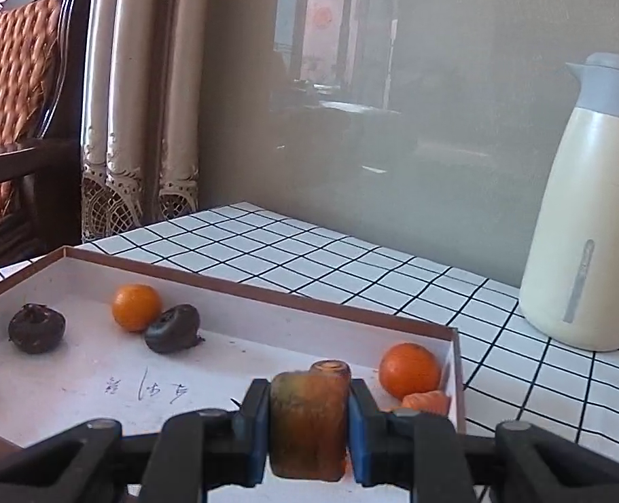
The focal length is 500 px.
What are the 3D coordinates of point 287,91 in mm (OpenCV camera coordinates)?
(-33, -236, 720)

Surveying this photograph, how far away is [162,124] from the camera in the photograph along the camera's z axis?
0.748 meters

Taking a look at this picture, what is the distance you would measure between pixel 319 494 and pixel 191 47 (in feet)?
2.167

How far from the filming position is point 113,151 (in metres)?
0.725

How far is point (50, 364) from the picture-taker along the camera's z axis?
326mm

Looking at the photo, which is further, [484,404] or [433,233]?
[433,233]

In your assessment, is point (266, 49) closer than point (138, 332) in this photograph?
No

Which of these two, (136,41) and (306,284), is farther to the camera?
(136,41)

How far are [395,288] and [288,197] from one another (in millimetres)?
282

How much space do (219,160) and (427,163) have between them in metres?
0.356

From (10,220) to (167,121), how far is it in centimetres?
36.9

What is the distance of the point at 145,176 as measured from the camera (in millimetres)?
770

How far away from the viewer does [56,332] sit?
0.340m

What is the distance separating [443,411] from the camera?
29.4 cm

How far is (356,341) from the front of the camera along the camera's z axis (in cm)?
37.3

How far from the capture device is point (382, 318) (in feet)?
1.205

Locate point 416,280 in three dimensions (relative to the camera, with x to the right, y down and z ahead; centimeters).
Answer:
(11.9, 3.1, 55.8)

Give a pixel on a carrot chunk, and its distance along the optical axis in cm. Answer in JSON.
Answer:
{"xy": [308, 432], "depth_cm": 11.5}
